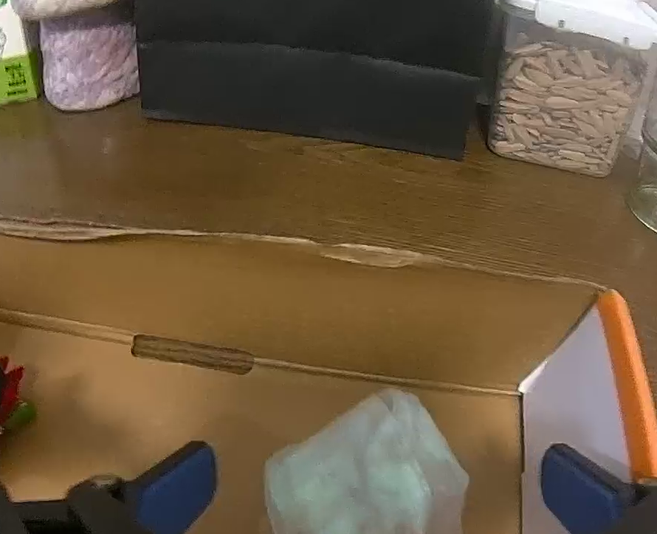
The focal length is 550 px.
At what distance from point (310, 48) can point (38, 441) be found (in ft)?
0.953

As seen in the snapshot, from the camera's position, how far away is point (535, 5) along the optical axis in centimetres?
29.6

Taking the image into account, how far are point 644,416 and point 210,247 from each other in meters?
0.159

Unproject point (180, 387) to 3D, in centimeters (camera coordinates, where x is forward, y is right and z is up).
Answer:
(22.9, -6.5, -5.1)

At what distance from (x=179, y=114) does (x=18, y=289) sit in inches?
8.55

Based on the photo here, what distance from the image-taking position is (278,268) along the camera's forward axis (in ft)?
0.663

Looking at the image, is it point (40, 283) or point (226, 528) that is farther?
point (40, 283)

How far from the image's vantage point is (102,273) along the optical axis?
0.222m

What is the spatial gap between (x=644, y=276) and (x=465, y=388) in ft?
0.503

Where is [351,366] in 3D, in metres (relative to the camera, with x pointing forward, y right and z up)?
(0.234, 0.010, -0.043)

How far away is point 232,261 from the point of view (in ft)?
0.670

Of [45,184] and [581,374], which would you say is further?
[45,184]

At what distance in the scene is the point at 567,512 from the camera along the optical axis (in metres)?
0.108

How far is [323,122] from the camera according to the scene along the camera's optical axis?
0.386 metres

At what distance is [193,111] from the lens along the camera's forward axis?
1.334 ft

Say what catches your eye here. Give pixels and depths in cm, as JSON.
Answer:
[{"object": "box floor", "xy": [213, 408], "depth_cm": 22.2}, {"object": "crumpled iridescent plastic wrap", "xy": [365, 495], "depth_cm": 13.9}]

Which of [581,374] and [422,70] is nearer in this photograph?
[581,374]

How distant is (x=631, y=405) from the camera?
144 mm
